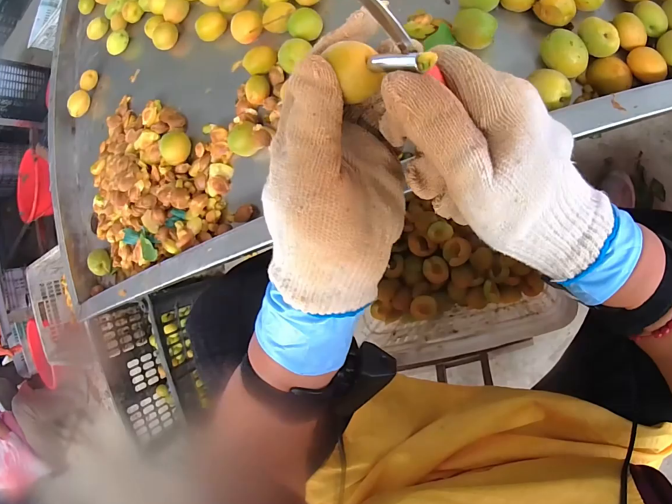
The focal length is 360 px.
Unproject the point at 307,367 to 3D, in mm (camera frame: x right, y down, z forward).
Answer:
(-19, 72, 219)

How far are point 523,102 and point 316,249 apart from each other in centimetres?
12.1

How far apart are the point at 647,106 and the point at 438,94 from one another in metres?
0.228

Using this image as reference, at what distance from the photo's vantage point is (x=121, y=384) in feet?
2.873

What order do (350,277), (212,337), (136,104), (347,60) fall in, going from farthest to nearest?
(136,104), (212,337), (350,277), (347,60)

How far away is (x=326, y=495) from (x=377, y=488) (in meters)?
0.070

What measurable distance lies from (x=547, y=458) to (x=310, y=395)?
0.739ft

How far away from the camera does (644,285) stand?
141 mm

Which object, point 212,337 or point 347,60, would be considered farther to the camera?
point 212,337

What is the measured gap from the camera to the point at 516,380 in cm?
71.0

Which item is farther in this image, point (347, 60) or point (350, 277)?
point (350, 277)

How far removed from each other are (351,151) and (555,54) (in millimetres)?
222

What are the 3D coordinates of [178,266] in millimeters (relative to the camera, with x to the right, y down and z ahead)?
(-181, 17, 386)

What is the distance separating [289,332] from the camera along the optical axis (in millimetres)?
208

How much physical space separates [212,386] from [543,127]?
0.340 meters

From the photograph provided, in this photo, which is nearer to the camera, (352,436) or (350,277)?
(350,277)

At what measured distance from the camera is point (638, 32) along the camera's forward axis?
0.200 metres

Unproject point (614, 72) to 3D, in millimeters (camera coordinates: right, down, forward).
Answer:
(245, -163, 222)

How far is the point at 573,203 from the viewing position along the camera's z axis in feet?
0.481

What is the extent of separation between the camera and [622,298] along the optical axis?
5.94 inches

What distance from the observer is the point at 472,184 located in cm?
14.6

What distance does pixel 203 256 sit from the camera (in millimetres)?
372

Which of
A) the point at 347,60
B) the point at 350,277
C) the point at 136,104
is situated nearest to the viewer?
the point at 347,60
